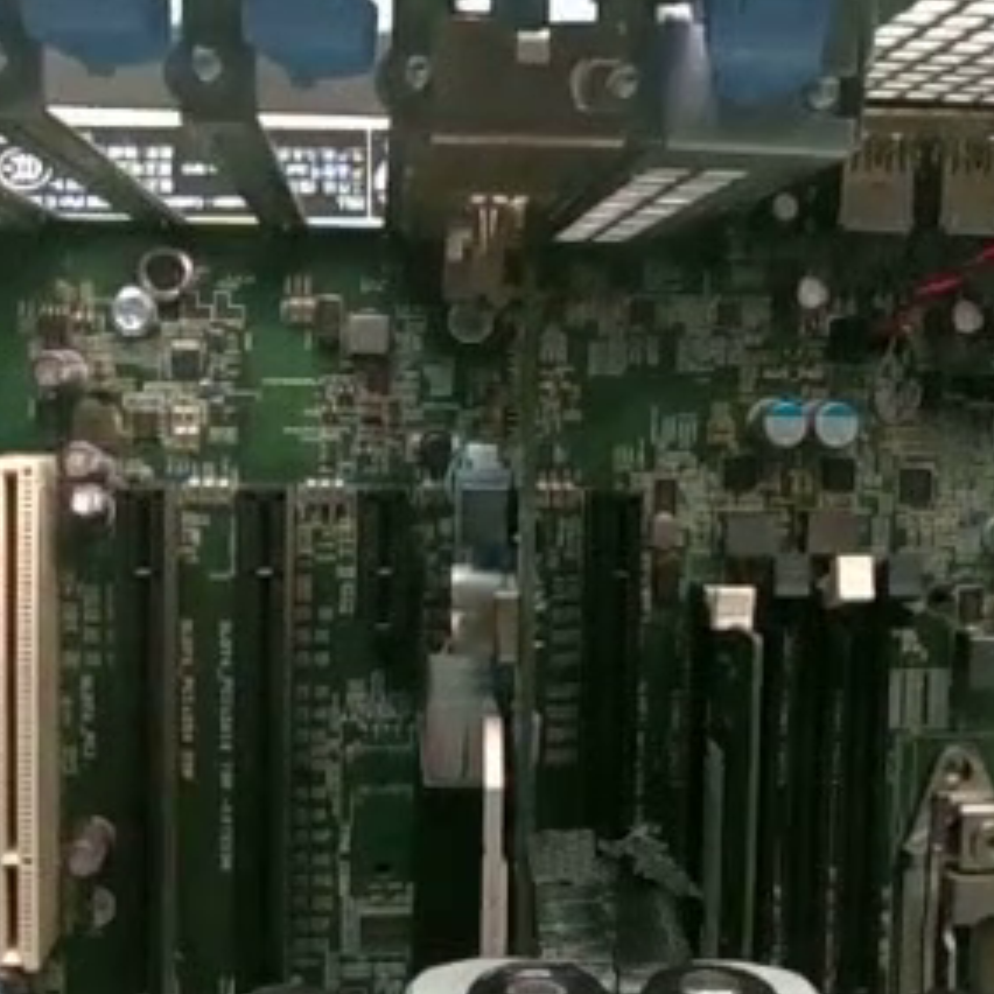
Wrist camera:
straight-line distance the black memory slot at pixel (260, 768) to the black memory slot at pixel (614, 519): 3 inches.
